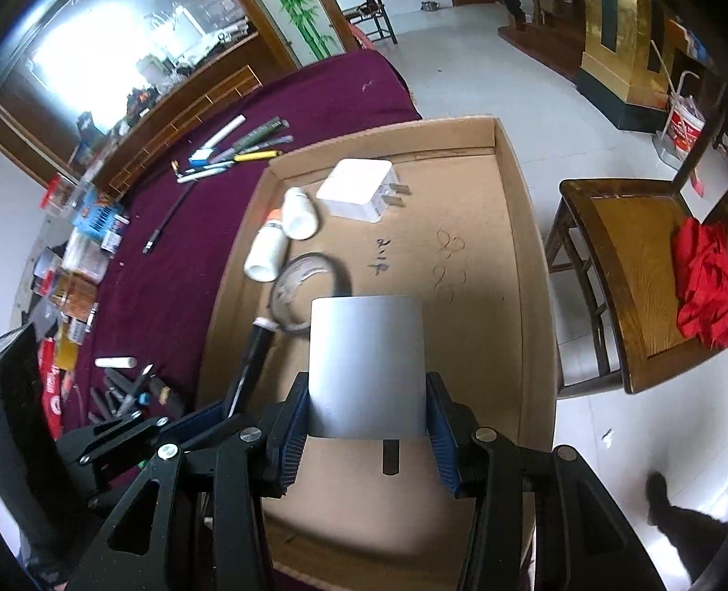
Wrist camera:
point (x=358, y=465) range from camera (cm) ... 14
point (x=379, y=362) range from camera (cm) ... 10
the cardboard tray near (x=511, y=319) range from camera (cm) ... 15
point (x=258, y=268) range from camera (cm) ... 21
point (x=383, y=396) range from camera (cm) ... 10
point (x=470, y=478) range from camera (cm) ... 6
